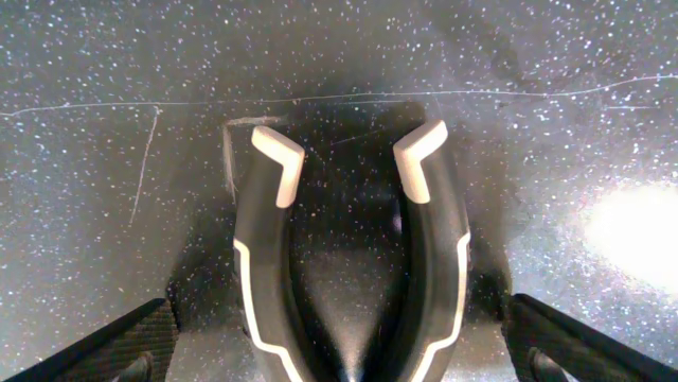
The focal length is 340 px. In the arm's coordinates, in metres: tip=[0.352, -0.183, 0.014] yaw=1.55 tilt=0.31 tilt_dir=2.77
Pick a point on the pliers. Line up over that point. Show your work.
Pliers: pixel (417, 354)
Where the gripper would land: (332, 316)
Offset right in the picture ≈ 0.020 m
Offset up in the picture ≈ -0.001 m
Picture right, in the arm's axes = (cos(yaw), sin(yaw)) = (cos(1.55), sin(1.55)) = (0.021, 1.000)
Picture up, in the arm's axes = (-sin(yaw), cos(yaw)) = (-1.000, 0.021)
Move = offset right × picture right + offset up × picture up = 0.020 × (0.021, 1.000) + (-0.001) × (-1.000, 0.021) = (0.001, 0.020) m
New position = tip + move = (0.352, -0.183) + (0.001, 0.020) = (0.353, -0.163) m
Length of the move = √(0.001² + 0.020²) = 0.02002 m
Already lined up (within 0.02 m)? 0.02002 ≥ 0.02, so no
